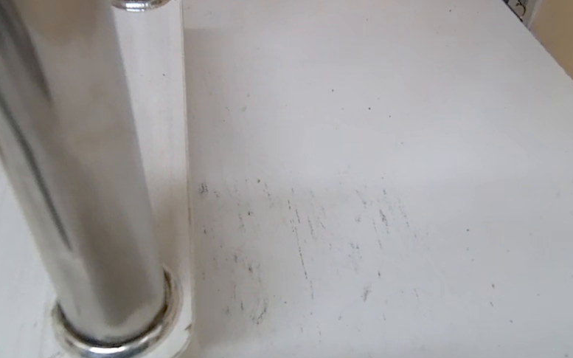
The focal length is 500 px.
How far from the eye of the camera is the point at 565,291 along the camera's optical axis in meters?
0.230

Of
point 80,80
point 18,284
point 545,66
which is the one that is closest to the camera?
point 80,80

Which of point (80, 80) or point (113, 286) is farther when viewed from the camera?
point (113, 286)

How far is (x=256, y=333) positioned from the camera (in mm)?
199

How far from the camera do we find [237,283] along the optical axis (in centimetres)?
21.4

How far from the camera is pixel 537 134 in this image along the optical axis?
0.309 m

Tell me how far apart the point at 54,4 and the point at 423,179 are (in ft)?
0.762

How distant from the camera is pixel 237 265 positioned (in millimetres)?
221

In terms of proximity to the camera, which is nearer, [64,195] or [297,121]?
[64,195]

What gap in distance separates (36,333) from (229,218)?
0.416 feet

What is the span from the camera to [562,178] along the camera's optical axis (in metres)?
0.285

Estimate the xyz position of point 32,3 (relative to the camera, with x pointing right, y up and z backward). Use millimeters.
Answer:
(-33, 21, -65)

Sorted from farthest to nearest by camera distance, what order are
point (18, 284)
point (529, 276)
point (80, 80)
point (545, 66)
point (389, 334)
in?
1. point (545, 66)
2. point (529, 276)
3. point (389, 334)
4. point (18, 284)
5. point (80, 80)

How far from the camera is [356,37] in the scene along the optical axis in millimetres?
369

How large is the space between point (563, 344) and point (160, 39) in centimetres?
20.9

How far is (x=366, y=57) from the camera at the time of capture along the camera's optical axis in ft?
1.153

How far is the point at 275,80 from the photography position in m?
0.322

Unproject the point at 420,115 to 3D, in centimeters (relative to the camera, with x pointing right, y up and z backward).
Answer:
(8.3, 3.6, -31.2)

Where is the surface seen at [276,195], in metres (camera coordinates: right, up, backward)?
(-0.005, -0.008, -0.253)

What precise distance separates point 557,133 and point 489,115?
0.041m

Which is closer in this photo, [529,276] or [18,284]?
[18,284]

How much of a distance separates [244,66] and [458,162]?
146mm

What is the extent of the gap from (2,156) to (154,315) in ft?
0.169
